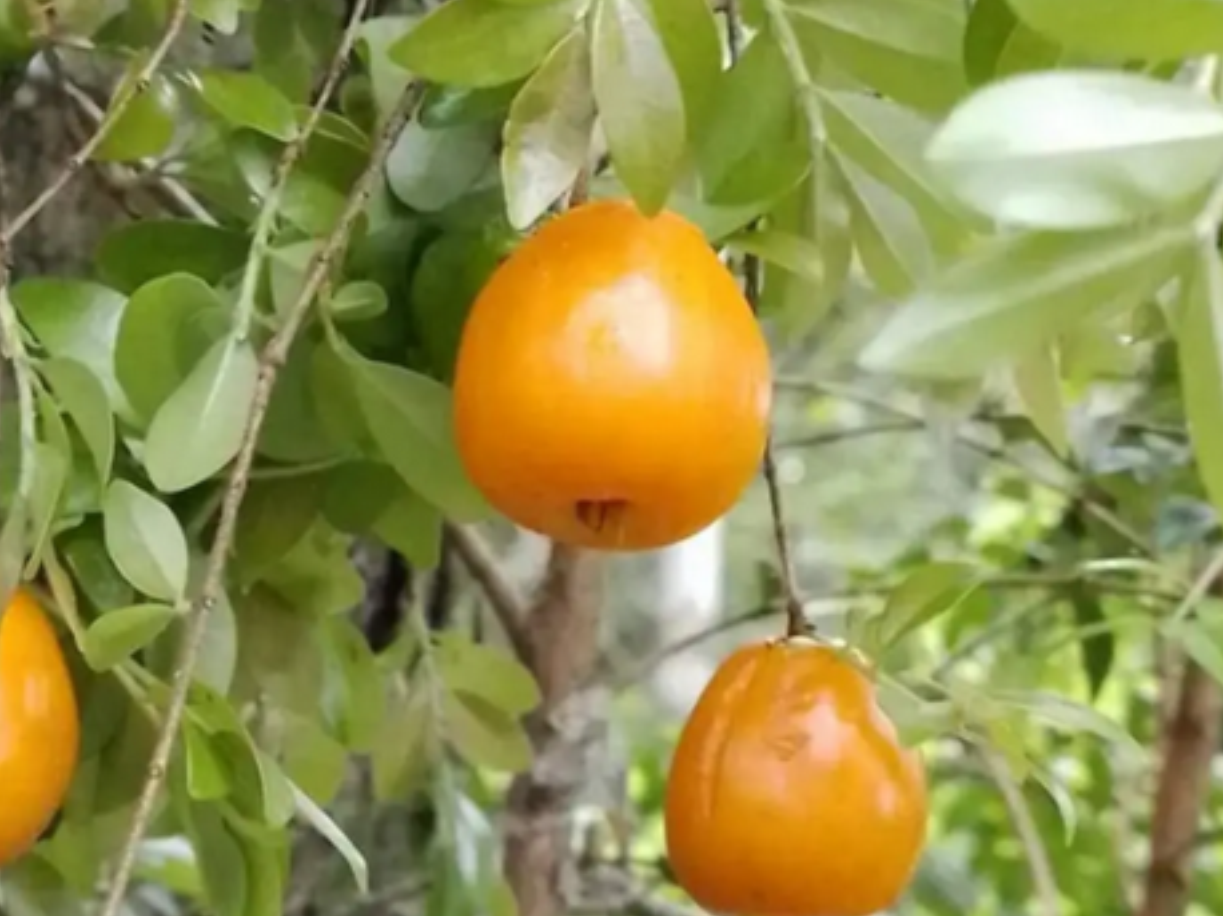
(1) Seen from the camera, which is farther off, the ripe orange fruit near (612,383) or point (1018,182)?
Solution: The ripe orange fruit near (612,383) is further.
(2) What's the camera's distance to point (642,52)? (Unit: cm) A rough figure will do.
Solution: It's about 39 centimetres away.
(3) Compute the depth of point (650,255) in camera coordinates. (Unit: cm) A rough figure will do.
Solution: 40 centimetres, roughly.
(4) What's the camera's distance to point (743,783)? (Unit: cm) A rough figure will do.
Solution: 44 centimetres.
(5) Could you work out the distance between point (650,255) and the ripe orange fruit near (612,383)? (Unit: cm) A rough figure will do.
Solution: Roughly 2 centimetres.
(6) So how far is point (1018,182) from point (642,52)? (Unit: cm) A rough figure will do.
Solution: Best guess: 9 centimetres.
